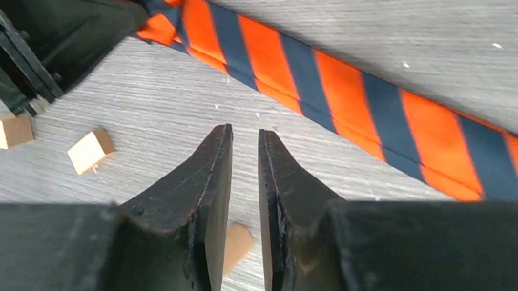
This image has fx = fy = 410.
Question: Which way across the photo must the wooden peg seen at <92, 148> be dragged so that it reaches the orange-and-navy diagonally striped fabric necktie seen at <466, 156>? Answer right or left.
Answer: right

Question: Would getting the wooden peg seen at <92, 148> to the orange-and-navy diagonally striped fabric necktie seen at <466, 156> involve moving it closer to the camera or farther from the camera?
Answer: closer

